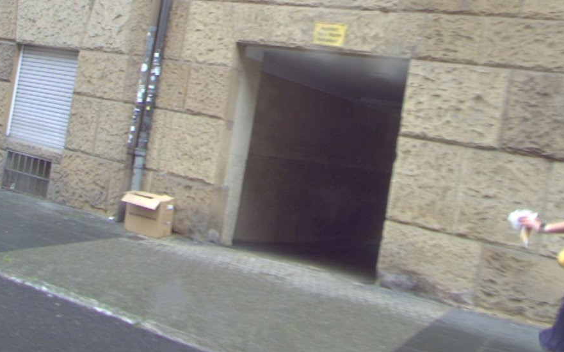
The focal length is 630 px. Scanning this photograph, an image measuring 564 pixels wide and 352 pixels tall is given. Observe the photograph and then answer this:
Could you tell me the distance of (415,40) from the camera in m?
6.39

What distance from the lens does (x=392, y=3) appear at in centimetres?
653

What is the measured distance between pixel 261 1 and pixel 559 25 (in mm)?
3270

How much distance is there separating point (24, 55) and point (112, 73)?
2.05m

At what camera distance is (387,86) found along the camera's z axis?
9.62 metres

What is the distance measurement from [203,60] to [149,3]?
1.23 meters

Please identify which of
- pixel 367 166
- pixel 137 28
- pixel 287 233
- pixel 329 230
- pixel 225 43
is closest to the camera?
pixel 225 43

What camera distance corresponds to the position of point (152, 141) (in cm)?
811

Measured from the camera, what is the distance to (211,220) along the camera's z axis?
7738 mm

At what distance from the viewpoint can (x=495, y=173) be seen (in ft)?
19.8

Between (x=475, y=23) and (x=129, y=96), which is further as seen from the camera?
(x=129, y=96)

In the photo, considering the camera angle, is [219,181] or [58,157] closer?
[219,181]

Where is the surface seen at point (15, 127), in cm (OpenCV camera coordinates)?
(-409, -72, 961)

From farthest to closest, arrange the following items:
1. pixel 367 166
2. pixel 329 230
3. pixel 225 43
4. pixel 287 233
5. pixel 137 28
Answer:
pixel 367 166
pixel 329 230
pixel 287 233
pixel 137 28
pixel 225 43

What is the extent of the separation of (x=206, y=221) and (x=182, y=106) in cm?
142

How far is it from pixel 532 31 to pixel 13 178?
7.58 metres

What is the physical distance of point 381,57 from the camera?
6.66m

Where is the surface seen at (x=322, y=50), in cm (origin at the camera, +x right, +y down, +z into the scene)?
(46, -134, 694)

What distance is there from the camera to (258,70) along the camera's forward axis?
806 cm

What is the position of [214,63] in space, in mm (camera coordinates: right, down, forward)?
(-821, -1323, 7664)

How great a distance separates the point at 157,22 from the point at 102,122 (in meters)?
1.58

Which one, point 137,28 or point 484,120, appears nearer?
point 484,120

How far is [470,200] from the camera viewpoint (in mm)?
6141
